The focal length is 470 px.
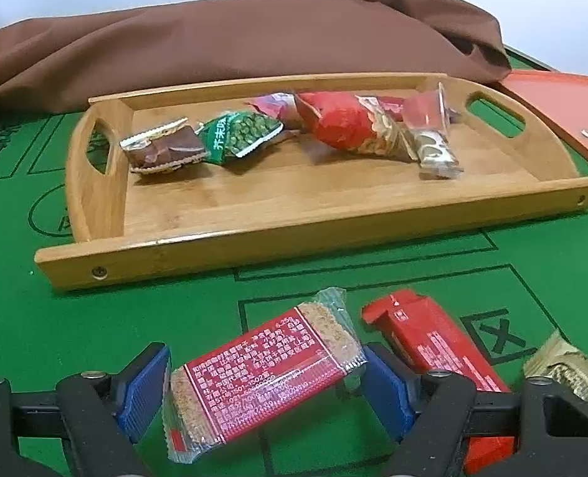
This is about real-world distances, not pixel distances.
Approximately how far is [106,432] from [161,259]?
0.156 m

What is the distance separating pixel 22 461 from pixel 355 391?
0.144 meters

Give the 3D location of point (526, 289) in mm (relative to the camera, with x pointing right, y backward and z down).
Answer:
(130, -236, 28)

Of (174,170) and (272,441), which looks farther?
(174,170)

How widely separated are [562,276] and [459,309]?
81 millimetres

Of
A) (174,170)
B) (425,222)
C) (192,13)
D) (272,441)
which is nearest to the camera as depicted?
(272,441)

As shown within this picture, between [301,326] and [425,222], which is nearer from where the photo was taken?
[301,326]

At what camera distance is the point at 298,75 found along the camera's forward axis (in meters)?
0.464

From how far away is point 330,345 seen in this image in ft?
0.496

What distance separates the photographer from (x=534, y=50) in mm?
1071

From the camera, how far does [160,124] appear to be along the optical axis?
1.266 ft

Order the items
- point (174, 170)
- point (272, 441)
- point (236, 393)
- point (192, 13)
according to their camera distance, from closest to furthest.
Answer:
point (236, 393)
point (272, 441)
point (174, 170)
point (192, 13)

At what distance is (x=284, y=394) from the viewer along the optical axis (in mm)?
140

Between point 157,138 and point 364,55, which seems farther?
point 364,55

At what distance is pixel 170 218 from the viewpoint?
26.7cm

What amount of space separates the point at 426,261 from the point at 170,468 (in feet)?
0.569

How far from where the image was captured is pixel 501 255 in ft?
0.853

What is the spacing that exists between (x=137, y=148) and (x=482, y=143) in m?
0.278

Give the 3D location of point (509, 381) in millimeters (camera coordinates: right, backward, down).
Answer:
(97, -186, 64)

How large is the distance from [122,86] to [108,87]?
0.015 m

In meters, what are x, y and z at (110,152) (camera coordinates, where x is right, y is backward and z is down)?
(-0.135, -0.322, -0.064)

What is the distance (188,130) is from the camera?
0.319m

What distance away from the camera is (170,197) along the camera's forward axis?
28.6 cm
